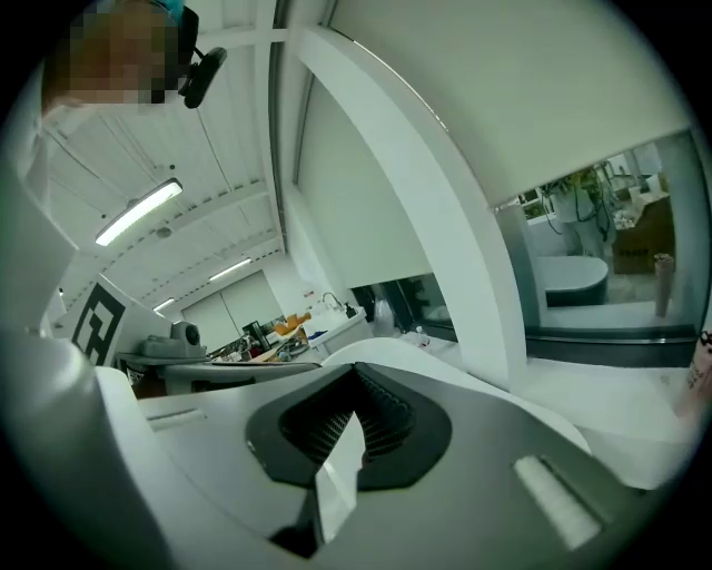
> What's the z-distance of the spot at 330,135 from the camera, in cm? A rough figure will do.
The spot at 330,135 sits about 93 cm away.
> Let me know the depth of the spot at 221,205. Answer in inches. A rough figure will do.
The spot at 221,205 sits about 83 in away.
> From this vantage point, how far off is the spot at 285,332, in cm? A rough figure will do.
Close to 394 cm.
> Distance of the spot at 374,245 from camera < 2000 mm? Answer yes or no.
yes
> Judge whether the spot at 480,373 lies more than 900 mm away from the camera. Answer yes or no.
no
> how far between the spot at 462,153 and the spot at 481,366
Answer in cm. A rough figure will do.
Approximately 74 cm.
